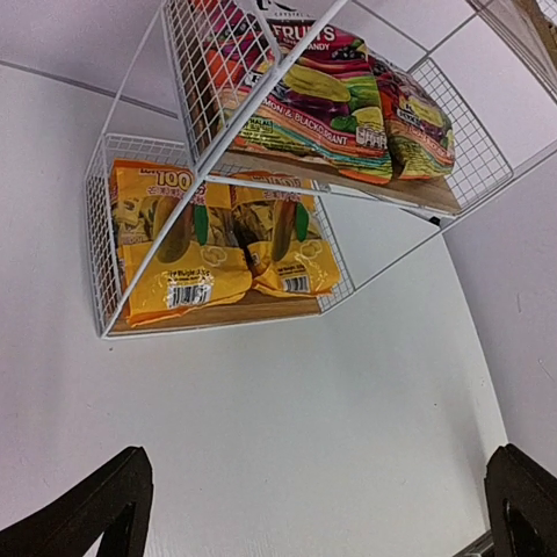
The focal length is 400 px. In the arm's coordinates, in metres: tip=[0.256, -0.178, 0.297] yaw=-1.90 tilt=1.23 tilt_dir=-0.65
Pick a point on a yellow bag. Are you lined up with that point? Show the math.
Yellow bag: at (276, 225)
Going straight down, the gripper lands at: (97, 492)
Offset right in the image ≈ 0.105 m
Offset up in the image ≈ 0.308 m
Image right, in the arm's axes = (cos(yaw), sin(yaw)) = (cos(-1.90), sin(-1.90)) = (-0.323, -0.946)
Image up, in the arm's axes = (-sin(yaw), cos(yaw)) = (0.946, -0.323)
Move = offset right × image right + offset up × image up = 0.105 × (-0.323, -0.946) + 0.308 × (0.946, -0.323) = (0.257, -0.199) m
Target = tip + move = (0.256, -0.178) + (0.257, -0.199) = (0.513, -0.377) m
Length of the move = √(0.257² + (-0.199)²) = 0.325 m
Lined up (within 0.02 m)? 0.325 ≥ 0.02, so no
